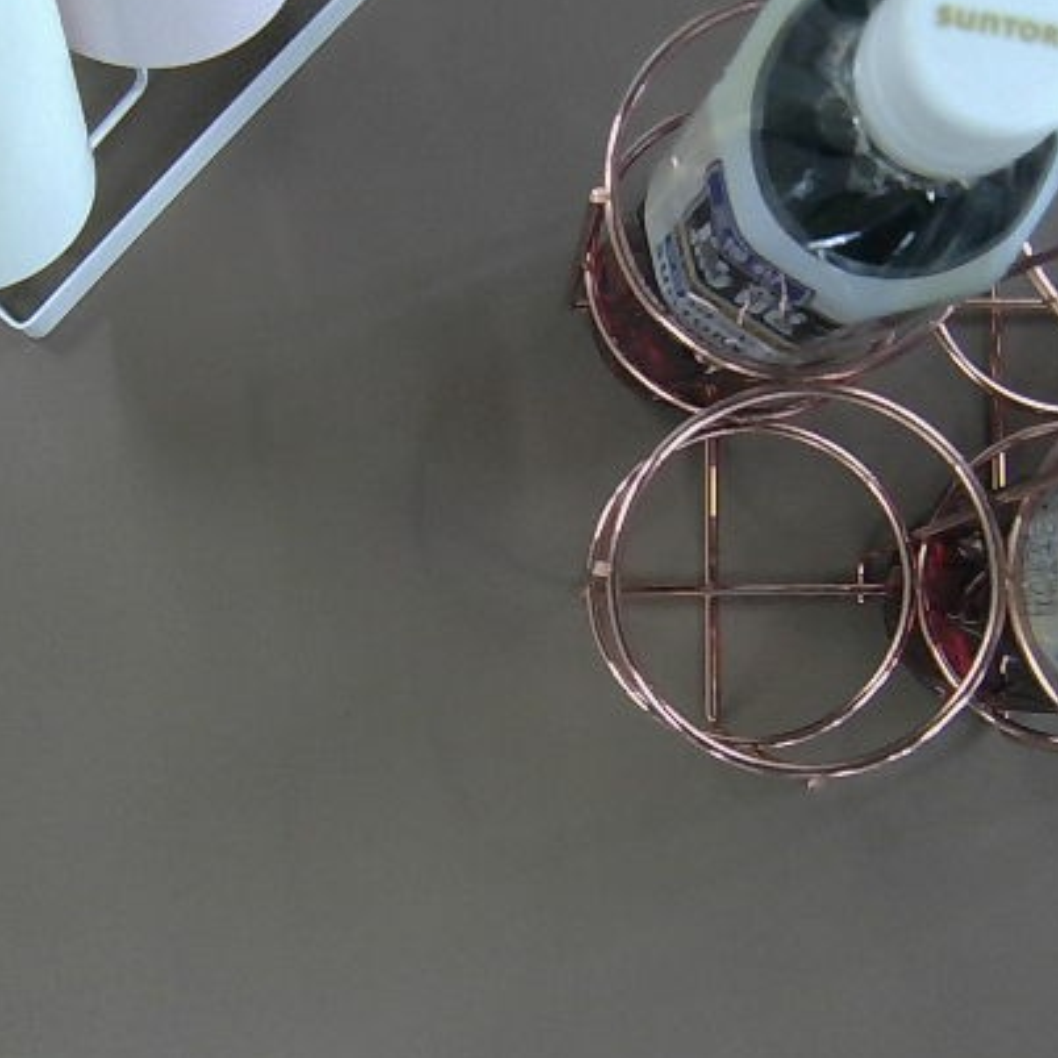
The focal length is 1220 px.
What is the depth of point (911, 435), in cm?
37.0
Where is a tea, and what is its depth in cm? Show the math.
Pixel: (893, 153)
Endpoints: (740, 51), (1024, 241)
Apparent size = sqrt((1024 - 740)^2 + (241 - 51)^2) = 342 px
True size: about 6.5 cm
Distance = focal length * true size / apparent size = 1220 * 6.5 / 342 = 23.2 cm
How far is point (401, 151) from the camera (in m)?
0.378
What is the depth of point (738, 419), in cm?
35.8
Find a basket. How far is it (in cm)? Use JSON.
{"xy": [751, 585], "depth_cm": 37.0}
